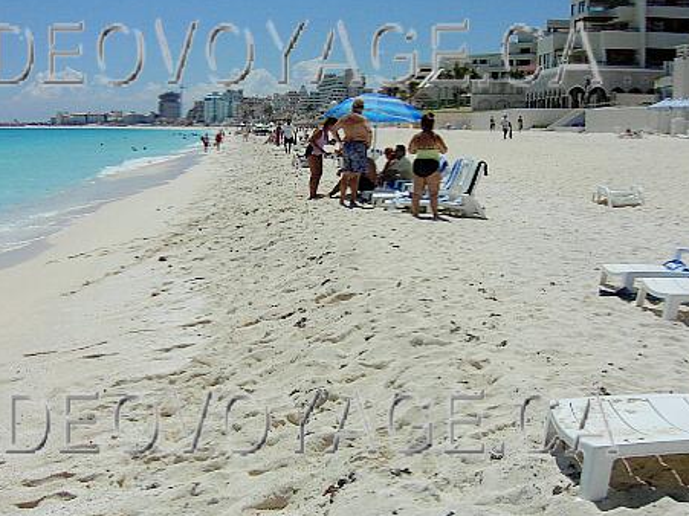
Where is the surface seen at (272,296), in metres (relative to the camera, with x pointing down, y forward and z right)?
(0.31, 6.85, -0.57)

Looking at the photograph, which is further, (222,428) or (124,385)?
(124,385)

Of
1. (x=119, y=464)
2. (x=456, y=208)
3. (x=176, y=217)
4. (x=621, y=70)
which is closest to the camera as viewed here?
(x=119, y=464)

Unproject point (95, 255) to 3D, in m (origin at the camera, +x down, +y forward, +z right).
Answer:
(-0.03, 12.01, -3.49)

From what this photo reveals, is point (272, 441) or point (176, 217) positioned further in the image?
point (176, 217)

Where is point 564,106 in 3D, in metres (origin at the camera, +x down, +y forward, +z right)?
(-10.54, 61.41, 15.21)

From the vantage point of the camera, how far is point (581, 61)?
64446 millimetres

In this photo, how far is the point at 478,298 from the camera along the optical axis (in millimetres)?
6006

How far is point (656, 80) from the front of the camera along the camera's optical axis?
59984 mm

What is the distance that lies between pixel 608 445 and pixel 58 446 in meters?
2.70

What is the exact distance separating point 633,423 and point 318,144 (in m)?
11.7

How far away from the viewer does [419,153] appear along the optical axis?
1058 centimetres

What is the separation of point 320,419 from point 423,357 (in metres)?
0.77

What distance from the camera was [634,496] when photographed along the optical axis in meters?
3.08

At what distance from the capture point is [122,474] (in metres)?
3.94

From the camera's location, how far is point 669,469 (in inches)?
131

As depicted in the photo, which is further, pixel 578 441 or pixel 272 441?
pixel 272 441

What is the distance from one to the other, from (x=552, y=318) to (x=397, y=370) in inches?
56.3

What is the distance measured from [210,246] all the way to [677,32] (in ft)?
200

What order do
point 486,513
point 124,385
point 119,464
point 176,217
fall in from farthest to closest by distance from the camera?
point 176,217, point 124,385, point 119,464, point 486,513

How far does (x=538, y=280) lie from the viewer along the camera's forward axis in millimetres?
6885

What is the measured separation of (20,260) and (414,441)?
1002 cm

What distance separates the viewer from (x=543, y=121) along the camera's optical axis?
2203 inches
